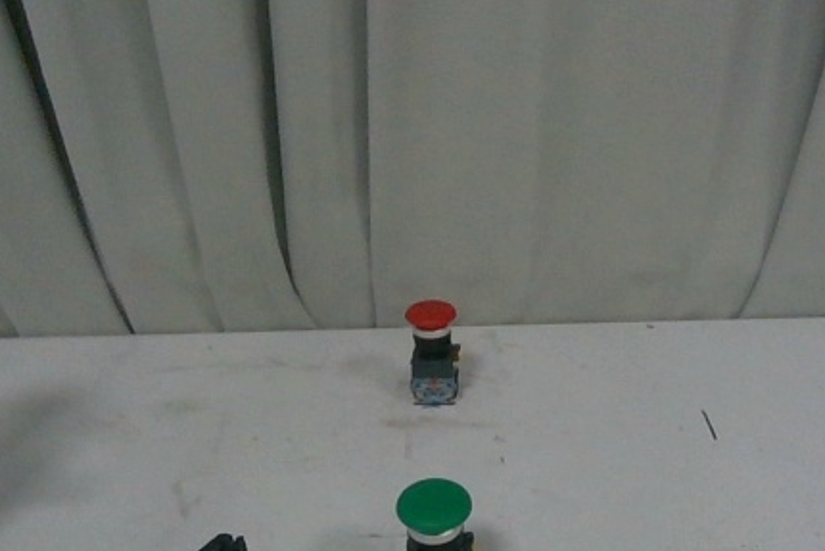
(1) How far are you from the green button? Measure from the fingertips.
(A) 28.3 cm
(B) 16.2 cm
Solution: A
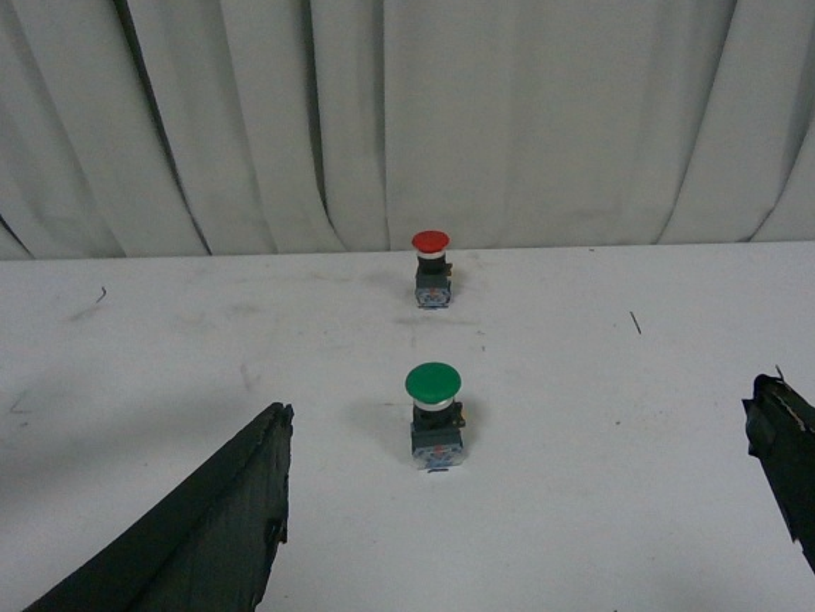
(2) How far are you from the green button? Measure from the fingertips.
(A) 28.3 cm
(B) 57.1 cm
(C) 14.0 cm
(D) 6.9 cm
Solution: A
